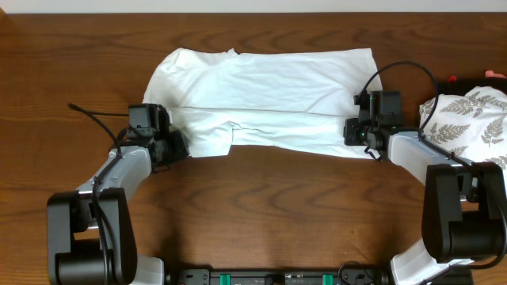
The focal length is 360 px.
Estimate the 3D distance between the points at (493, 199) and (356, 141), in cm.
40.7
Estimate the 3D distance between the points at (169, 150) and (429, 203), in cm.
53.1
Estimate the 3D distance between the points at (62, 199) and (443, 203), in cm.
48.6
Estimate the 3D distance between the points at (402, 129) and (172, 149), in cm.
48.6
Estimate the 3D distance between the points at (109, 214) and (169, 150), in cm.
35.7
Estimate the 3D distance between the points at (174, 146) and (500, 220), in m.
0.626
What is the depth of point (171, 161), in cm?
83.5
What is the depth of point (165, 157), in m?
0.786
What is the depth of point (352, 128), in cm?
85.8
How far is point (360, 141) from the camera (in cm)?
85.6
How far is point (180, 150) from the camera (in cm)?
83.0
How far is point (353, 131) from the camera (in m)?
0.859
